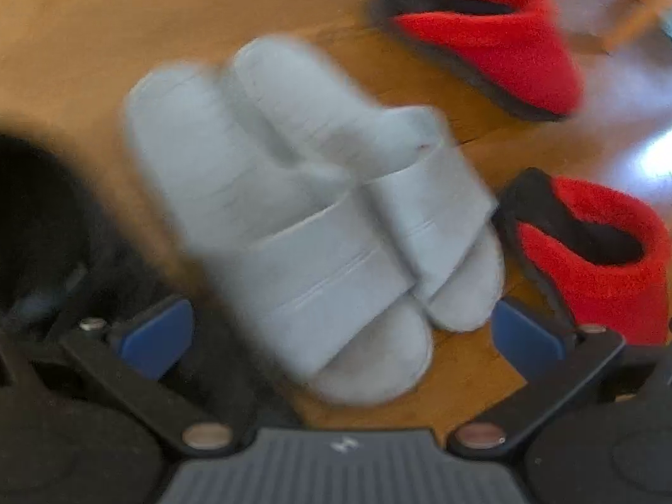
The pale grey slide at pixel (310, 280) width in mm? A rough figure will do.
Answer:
approximately 97 millimetres
